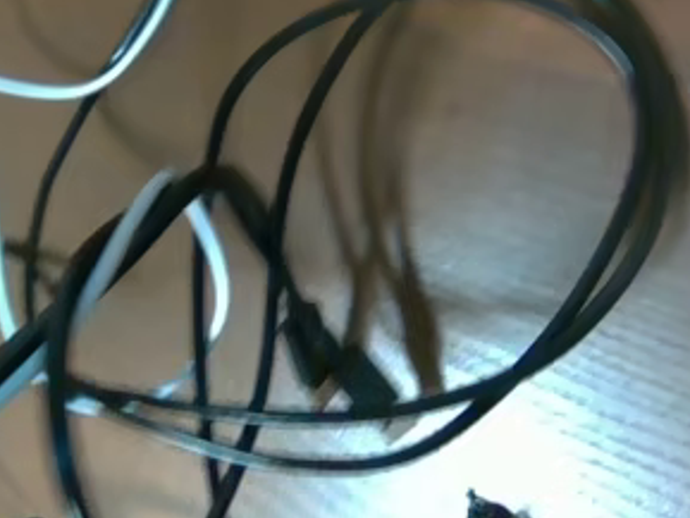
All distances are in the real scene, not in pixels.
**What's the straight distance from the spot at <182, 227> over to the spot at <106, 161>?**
44 mm

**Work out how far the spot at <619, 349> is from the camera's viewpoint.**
219 mm

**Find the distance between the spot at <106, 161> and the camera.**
297 mm

